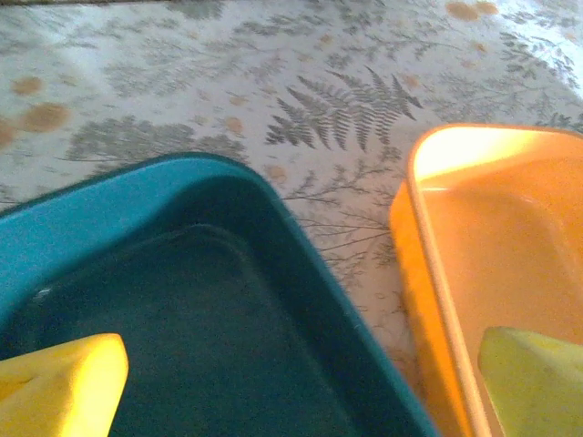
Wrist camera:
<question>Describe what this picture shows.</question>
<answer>A dark teal container and an orange container sit side by side on a pale surface printed with ferns and other plants. Two yellow gripper fingers reach in from the bottom corners, and bright light falls on the upper right of the scene.</answer>
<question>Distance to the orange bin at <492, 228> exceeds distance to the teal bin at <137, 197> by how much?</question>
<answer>79 millimeters</answer>
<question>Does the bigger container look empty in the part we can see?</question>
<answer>Yes, it looks empty.</answer>
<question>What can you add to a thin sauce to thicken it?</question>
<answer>A cornstarch slurry</answer>
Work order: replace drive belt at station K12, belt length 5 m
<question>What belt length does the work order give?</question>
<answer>The work order gives a belt length of 5 m.</answer>
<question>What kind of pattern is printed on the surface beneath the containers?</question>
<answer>It has a grey print of fern fronds and leafy sprigs, with some tan-brown spots.</answer>
